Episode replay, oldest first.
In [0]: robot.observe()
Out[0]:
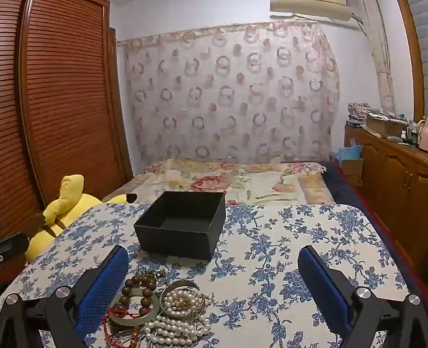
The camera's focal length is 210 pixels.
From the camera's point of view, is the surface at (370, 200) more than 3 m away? no
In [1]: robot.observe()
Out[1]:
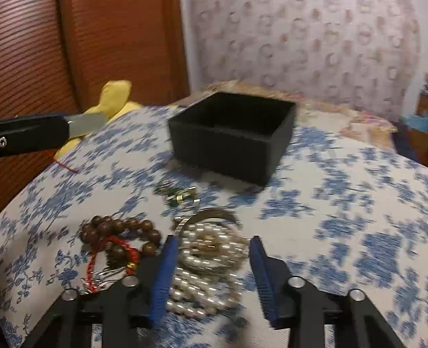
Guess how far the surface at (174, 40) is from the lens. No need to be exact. 1.2 m
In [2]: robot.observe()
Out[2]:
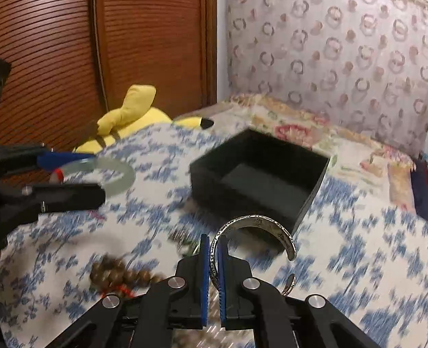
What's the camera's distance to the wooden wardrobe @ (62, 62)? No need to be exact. 0.6 m
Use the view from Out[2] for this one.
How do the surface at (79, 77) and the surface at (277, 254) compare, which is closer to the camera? the surface at (277, 254)
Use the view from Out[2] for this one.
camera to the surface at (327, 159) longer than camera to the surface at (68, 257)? yes
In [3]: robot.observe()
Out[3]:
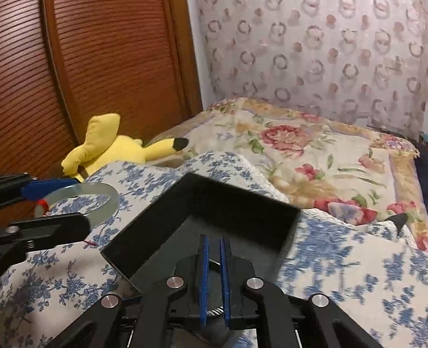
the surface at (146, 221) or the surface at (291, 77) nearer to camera the surface at (146, 221)
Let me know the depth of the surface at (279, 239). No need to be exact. 0.2 m
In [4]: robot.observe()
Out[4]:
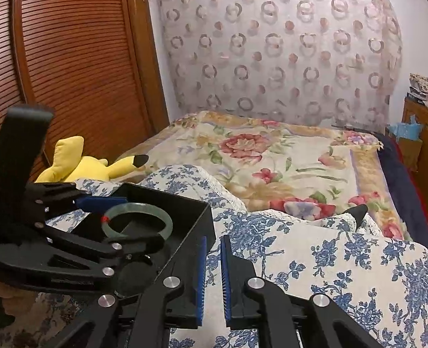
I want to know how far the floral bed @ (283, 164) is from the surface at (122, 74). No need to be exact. 1.0 m
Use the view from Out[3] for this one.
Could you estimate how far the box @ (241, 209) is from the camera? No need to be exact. 0.2 m
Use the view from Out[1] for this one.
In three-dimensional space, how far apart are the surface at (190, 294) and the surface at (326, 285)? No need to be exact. 0.1 m
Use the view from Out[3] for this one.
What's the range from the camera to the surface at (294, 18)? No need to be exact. 1.4 m
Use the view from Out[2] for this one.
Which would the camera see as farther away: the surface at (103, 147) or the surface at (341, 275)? the surface at (103, 147)
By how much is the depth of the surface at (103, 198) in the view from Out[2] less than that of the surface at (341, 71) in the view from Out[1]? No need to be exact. 1.4 m
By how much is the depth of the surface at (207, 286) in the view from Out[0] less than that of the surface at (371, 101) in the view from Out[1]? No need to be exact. 1.2 m
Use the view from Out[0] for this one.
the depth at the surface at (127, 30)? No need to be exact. 1.9 m
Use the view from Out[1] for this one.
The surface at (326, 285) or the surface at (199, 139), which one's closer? the surface at (326, 285)
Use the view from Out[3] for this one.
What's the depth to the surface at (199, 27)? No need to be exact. 1.8 m
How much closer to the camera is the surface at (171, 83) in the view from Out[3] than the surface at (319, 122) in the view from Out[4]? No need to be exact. 0.6 m
